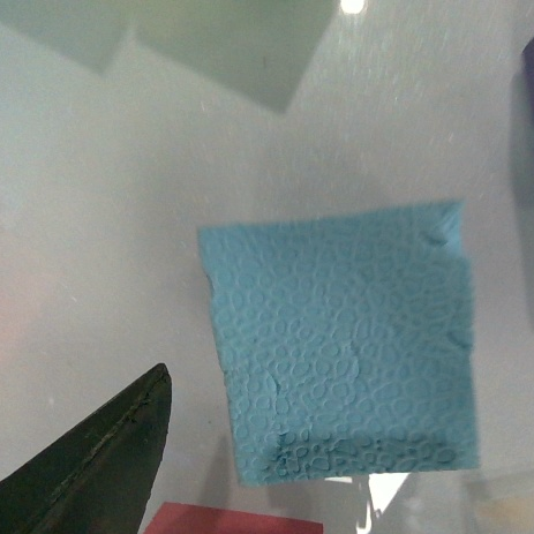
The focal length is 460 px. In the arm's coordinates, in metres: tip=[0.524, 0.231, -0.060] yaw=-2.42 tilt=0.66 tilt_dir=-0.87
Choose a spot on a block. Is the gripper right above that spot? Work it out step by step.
Block: pixel (341, 314)
Spot straight below the gripper: (355, 381)
Error right in the picture: about -0.004 m
Error up in the picture: about 0.015 m
Picture right, in the arm's axes = (cos(yaw), sin(yaw)) = (cos(-2.42), sin(-2.42)) = (-0.751, -0.661)
Picture up, in the arm's axes = (-sin(yaw), cos(yaw)) = (0.661, -0.751)
Move = error right * picture right + error up * picture up = -0.004 * (-0.751, -0.661) + 0.015 * (0.661, -0.751) = (0.013, -0.009) m
New position = tip + move = (0.524, 0.231) + (0.013, -0.009) = (0.537, 0.222) m
Length of the move = sqrt(0.013^2 + (-0.009)^2) = 0.016 m
Lined up (within 0.02 m)? 0.016 < 0.02, so yes
